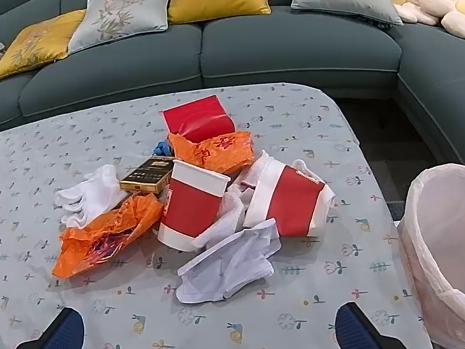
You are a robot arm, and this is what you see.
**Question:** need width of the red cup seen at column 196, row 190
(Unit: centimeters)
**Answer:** About 5.4 cm.

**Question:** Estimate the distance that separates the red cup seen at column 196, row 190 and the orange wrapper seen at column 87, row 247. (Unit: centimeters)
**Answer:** About 15.5 cm.

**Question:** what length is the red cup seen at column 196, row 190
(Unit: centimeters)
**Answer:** About 8.5 cm.

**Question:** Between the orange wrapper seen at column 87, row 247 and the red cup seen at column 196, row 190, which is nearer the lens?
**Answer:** The red cup.

